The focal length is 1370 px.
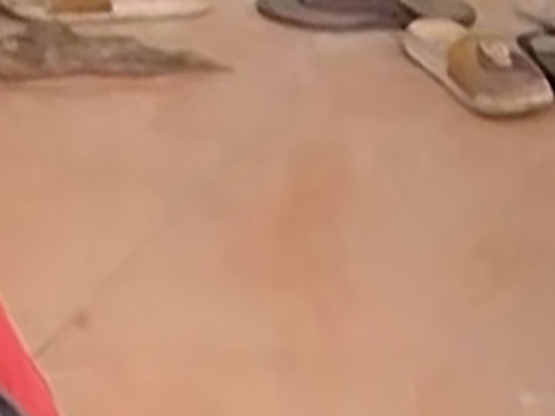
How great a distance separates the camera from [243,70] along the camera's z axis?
1.693 metres

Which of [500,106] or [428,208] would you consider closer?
[428,208]

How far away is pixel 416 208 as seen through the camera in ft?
4.539

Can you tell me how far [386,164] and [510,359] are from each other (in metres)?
0.445

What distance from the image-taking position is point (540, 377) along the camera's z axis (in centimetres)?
105.9

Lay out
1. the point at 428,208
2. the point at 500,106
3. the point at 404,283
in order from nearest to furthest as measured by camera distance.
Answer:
the point at 404,283 → the point at 428,208 → the point at 500,106

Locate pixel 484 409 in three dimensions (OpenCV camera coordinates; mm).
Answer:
(157, 153, 1031)

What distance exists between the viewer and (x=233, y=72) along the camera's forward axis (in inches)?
65.85

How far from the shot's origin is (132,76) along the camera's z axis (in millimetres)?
1618

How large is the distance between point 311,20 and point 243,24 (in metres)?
0.089

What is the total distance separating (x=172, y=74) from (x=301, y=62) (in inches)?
8.39

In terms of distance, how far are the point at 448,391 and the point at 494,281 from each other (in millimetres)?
185

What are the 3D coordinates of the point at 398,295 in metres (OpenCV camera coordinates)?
(0.108, 0.078, 1.225)

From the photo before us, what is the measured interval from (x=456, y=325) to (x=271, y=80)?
0.605m

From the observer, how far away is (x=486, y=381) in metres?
1.062

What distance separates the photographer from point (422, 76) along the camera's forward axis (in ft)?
5.518

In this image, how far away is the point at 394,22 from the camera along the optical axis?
5.796 feet

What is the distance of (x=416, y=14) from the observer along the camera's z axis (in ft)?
5.775

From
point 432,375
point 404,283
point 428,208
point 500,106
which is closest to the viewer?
point 432,375

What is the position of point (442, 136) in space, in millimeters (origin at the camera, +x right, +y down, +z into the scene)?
(188, -82, 1561)

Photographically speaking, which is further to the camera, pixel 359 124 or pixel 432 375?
pixel 359 124

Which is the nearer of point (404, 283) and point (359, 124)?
point (404, 283)

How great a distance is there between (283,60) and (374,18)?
14.2 centimetres
